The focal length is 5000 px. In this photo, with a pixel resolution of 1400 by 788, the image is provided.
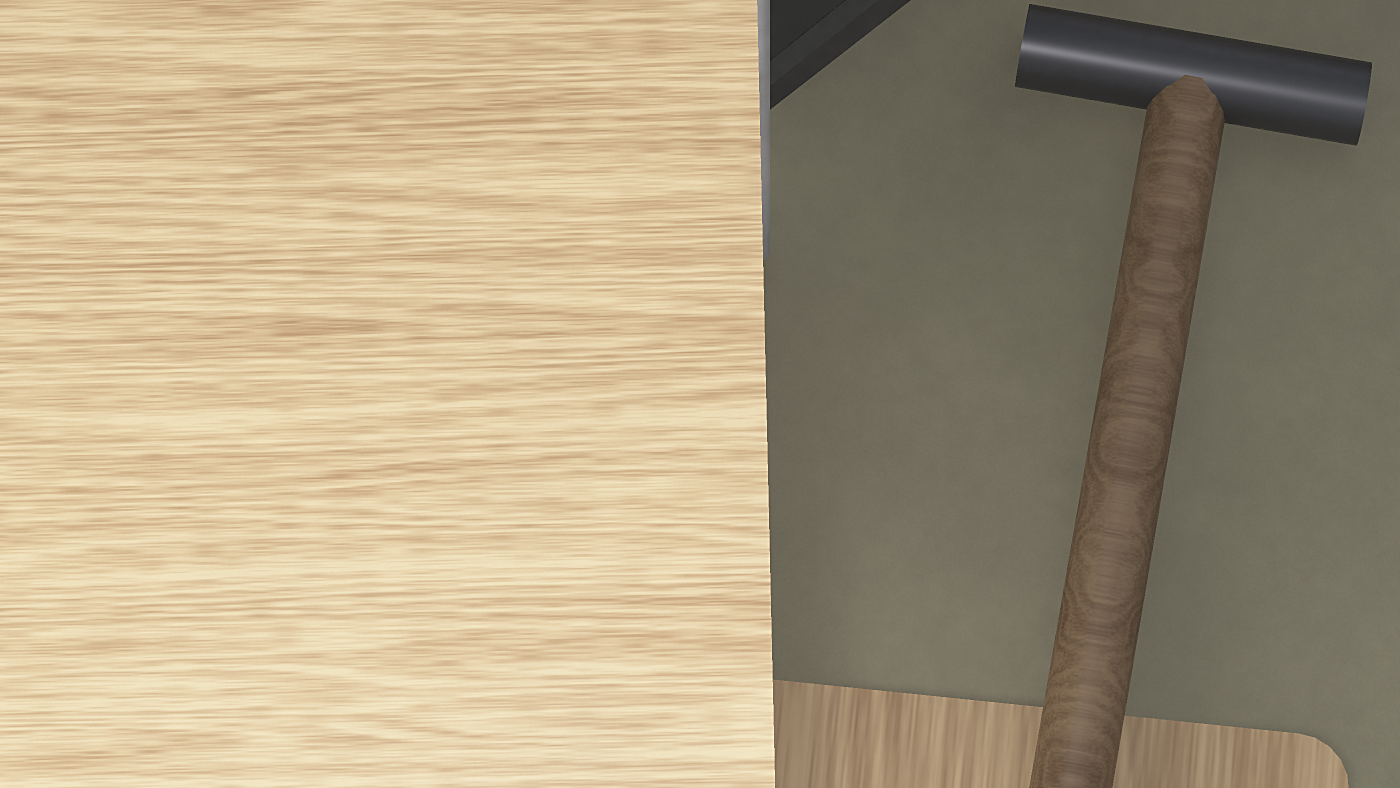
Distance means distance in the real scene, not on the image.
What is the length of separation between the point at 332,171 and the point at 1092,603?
0.373 meters

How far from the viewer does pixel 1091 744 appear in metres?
1.518

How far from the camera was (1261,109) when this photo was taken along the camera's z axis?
1.579 metres

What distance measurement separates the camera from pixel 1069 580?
60.58 inches

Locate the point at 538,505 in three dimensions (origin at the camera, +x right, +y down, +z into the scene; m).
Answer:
(-0.039, 0.027, 1.222)

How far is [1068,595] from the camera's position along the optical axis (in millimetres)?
1537

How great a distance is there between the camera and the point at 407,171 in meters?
1.247

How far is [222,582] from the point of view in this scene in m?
1.217

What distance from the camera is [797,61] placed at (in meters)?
1.534

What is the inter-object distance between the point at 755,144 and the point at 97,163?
0.539ft

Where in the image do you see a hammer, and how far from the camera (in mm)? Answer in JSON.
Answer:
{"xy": [1150, 321], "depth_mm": 1555}

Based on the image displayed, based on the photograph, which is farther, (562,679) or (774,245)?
(774,245)

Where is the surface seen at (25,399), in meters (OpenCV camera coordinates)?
(-0.166, 0.001, 1.231)

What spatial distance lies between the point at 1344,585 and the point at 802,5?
0.247 metres

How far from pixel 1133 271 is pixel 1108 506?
0.077m

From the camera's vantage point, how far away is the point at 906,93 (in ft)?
5.269

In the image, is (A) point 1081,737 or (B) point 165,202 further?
(A) point 1081,737
